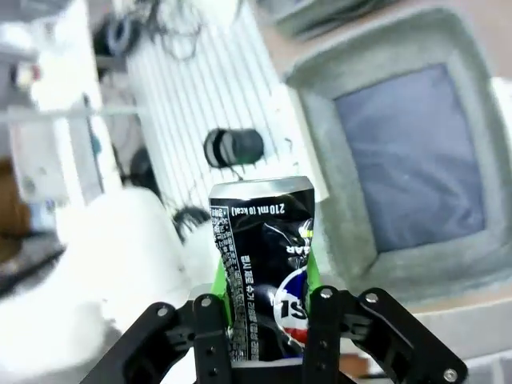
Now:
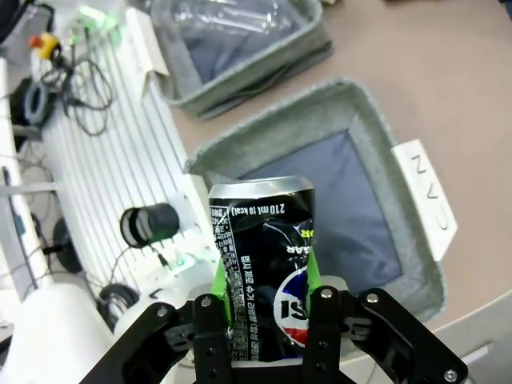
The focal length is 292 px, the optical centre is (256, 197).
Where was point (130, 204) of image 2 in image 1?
[214, 126]
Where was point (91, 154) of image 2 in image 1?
[177, 78]
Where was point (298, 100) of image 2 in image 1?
[399, 21]
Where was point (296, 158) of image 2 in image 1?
[392, 86]
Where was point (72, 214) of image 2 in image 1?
[153, 136]
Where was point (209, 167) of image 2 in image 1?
[303, 85]
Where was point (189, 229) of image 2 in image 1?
[273, 155]
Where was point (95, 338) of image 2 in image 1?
[163, 244]
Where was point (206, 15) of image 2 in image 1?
out of view
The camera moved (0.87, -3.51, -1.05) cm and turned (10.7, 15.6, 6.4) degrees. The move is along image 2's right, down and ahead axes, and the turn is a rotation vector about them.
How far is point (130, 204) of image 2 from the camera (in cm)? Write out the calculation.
Same point in image 1: (214, 126)
Lens distortion: too large to triangulate
Depth ≈ 63.1 cm
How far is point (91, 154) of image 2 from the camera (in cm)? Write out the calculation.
Same point in image 1: (177, 78)
Lens distortion: too large to triangulate
Depth ≈ 65.1 cm
